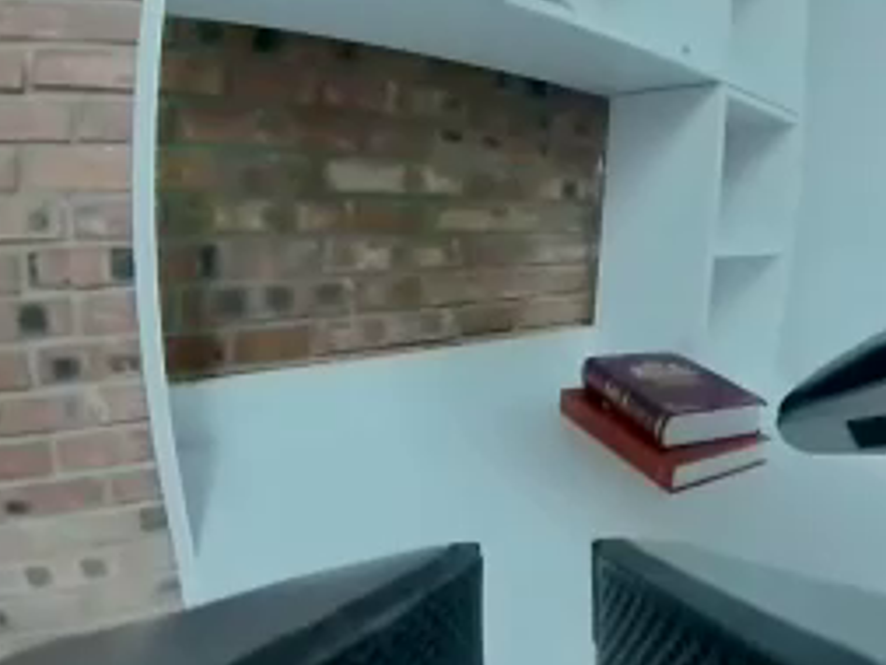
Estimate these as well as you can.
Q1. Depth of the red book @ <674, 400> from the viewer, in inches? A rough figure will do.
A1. Approximately 24 inches.

